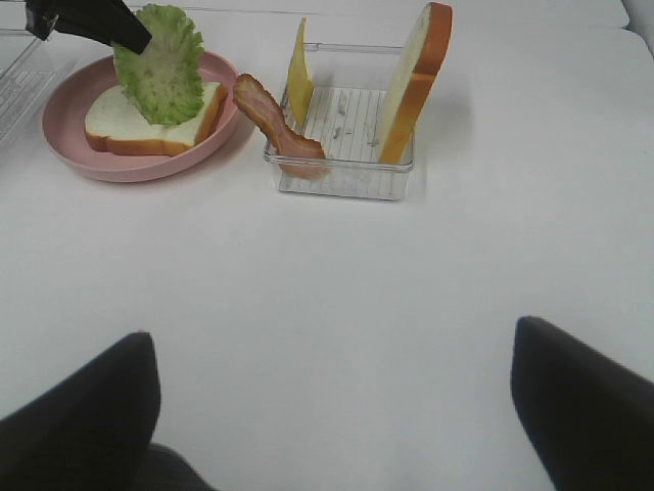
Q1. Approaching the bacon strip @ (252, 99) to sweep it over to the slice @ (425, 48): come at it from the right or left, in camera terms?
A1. left

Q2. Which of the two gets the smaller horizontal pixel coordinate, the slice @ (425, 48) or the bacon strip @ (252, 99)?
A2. the bacon strip

